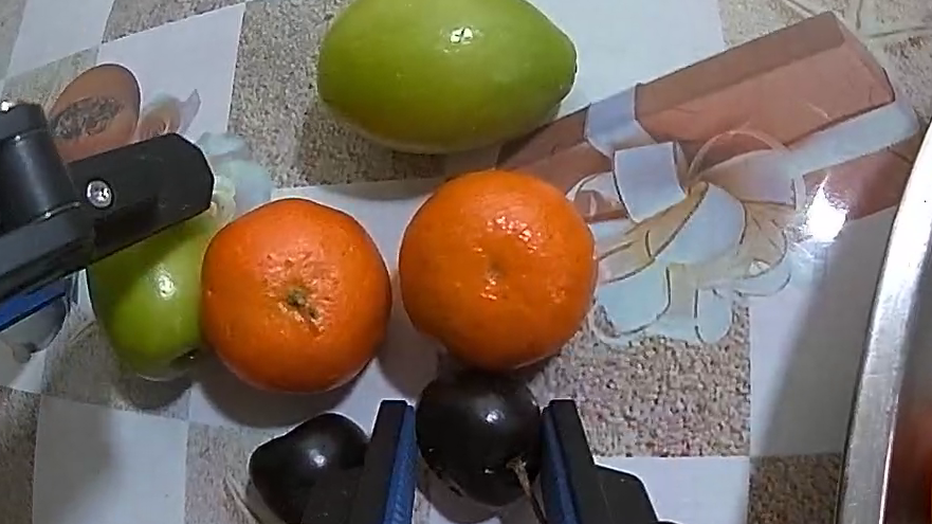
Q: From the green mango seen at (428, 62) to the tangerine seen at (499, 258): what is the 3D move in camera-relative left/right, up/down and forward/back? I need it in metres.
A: right: 0.01, down: 0.04, back: 0.01
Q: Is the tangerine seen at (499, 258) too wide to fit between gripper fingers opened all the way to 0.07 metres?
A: no
